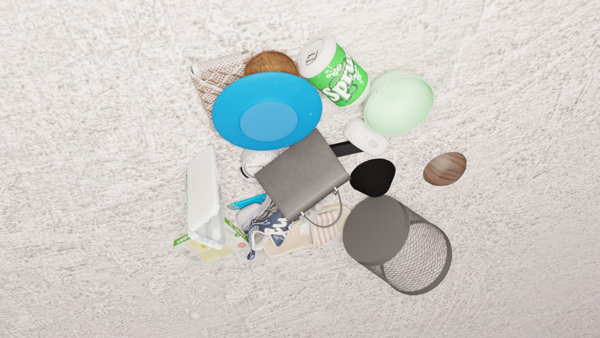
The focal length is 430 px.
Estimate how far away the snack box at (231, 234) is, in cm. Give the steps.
Edge pixels: (184, 255), (241, 231)
Actual size across the line of sight ≈ 17.2 cm
Size in pixels = √((241 − 184)² + (255 − 231)²) = 62 px
Depth = focal length × actual size / size in pixels = 430 × 17.2 / 62 = 119.3 cm
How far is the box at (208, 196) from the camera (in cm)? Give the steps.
Edge pixels: (209, 144), (217, 249)
Actual size across the line of sight ≈ 23.0 cm
Size in pixels = √((217 − 209)² + (249 − 144)²) = 105 px
Depth = focal length × actual size / size in pixels = 430 × 23.0 / 105 = 94.2 cm
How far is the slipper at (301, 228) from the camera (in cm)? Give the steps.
Edge pixels: (266, 254), (350, 210)
Actual size across the line of sight ≈ 25.7 cm
Size in pixels = √((350 − 266)² + (254 − 210)²) = 95 px
Depth = focal length × actual size / size in pixels = 430 × 25.7 / 95 = 116.3 cm
